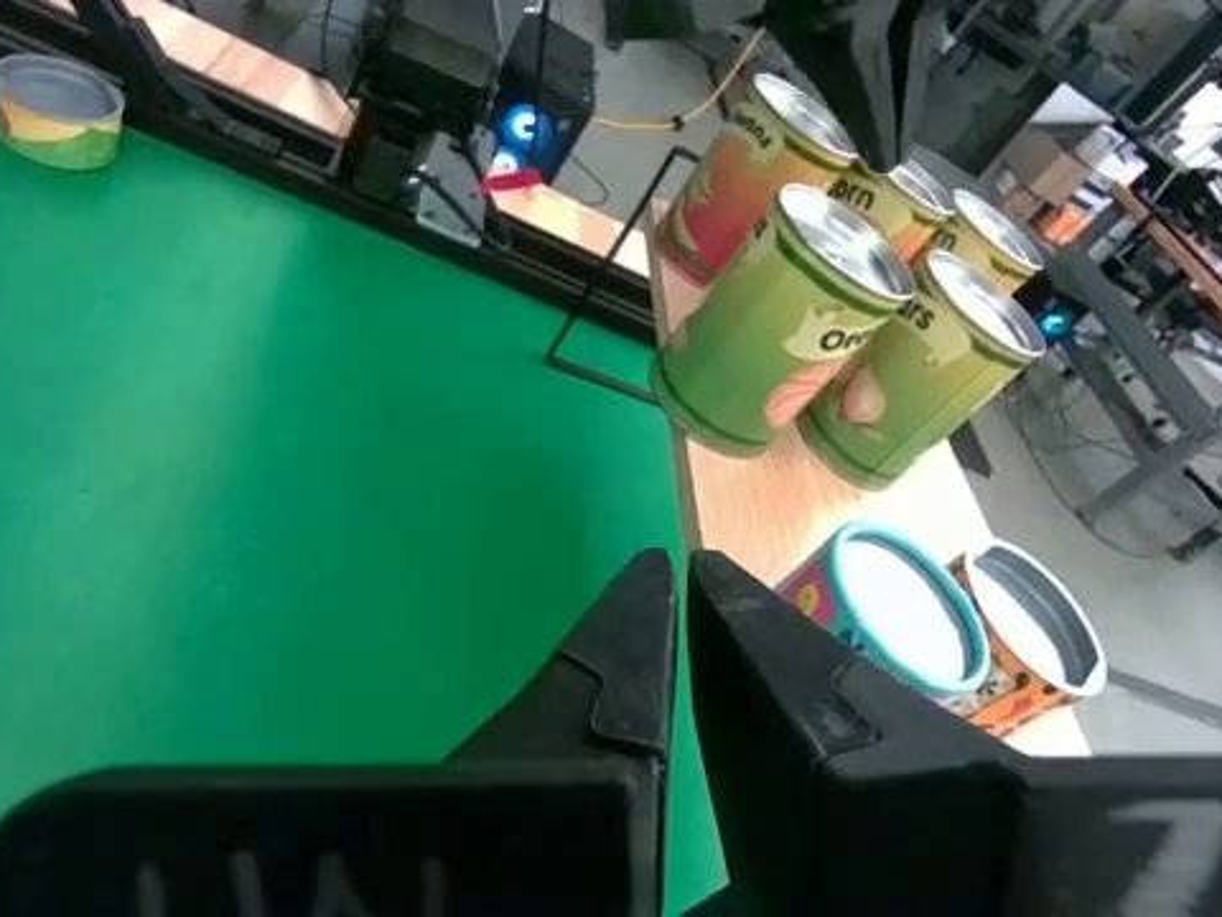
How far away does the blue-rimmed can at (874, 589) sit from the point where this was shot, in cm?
About 26.7 cm.
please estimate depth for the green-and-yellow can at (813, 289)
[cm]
About 31.8 cm.
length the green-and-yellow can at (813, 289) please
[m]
About 0.116 m.
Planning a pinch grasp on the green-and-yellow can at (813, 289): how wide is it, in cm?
About 6.2 cm.
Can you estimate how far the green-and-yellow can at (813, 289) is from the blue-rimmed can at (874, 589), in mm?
About 119 mm.
